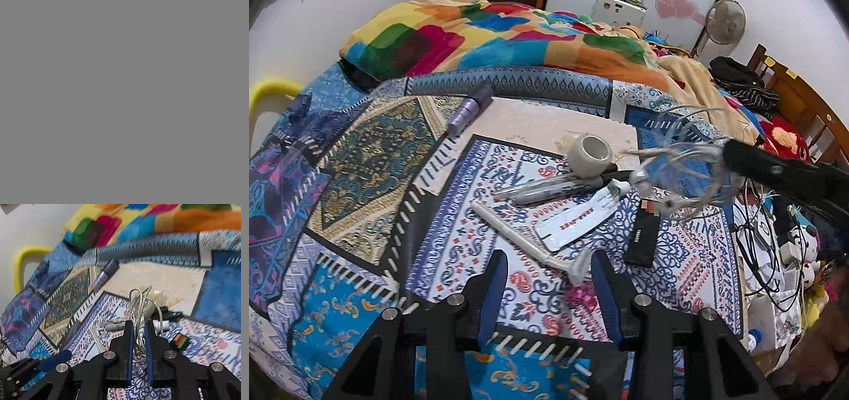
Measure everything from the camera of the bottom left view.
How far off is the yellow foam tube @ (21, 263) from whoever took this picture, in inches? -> approx. 38.9 in
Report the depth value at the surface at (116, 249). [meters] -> approx. 0.472 m
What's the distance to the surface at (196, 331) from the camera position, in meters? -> approx. 0.192 m
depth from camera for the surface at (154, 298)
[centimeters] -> approx. 25.3 cm
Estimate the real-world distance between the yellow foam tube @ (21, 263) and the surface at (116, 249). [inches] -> approx. 37.3 in
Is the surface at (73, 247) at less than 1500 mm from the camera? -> yep
